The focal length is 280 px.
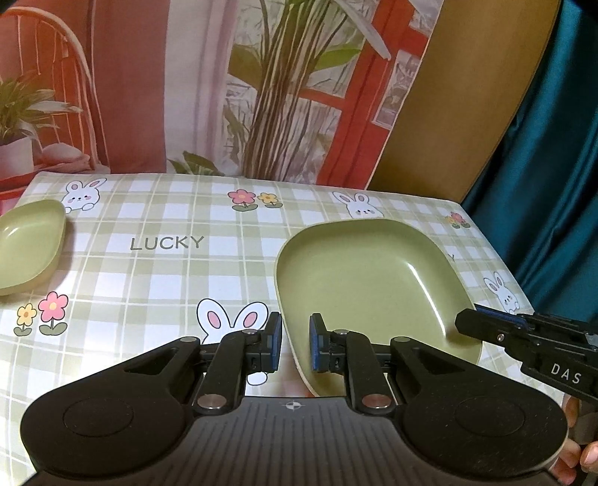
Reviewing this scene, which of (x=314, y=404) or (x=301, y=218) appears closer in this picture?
(x=314, y=404)

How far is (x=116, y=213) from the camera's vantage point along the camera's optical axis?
31.0cm

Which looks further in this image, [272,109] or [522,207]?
[522,207]

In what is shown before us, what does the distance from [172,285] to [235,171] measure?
26.8cm

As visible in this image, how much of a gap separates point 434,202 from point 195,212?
486 mm

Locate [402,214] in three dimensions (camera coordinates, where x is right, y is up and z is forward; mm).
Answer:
(189, 62, 481)

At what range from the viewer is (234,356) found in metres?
0.079

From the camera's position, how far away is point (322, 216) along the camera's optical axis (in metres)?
0.409

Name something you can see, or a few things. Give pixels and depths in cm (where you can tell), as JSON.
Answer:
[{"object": "small green bowl", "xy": [26, 245]}, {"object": "green-checked tablecloth", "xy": [157, 262], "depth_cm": 28.1}]

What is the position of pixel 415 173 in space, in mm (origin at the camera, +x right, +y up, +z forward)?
(246, 156, 538)

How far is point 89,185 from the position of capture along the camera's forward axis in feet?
1.089

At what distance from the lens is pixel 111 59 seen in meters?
0.242

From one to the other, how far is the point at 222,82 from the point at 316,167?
0.224 m

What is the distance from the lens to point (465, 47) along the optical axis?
322mm

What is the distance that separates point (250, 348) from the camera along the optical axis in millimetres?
95

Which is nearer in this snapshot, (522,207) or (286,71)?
(286,71)

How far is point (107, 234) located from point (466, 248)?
58.1cm

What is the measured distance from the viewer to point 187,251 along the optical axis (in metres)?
0.300
